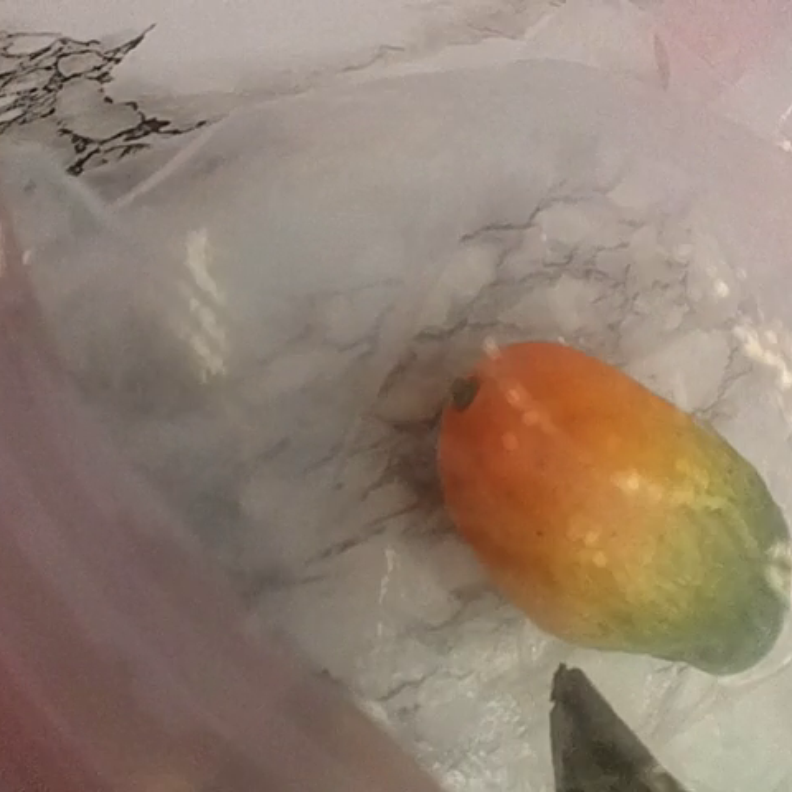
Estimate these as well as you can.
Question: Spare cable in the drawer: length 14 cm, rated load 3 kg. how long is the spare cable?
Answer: 14 cm

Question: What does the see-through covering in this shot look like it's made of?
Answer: It looks like thin, clear plastic.

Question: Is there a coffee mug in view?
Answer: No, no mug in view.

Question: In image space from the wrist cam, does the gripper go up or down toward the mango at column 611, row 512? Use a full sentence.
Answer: In the camera picture, the vertical way to aim at the mango at column 611, row 512 is up.

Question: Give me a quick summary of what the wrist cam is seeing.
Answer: An orange, yellow and green fruit, probably a mango, seen through clear plastic on a white surface with dark marble-like veins, with a dark pointed tip at the bottom edge and a blurry pinkish area at the lower left.

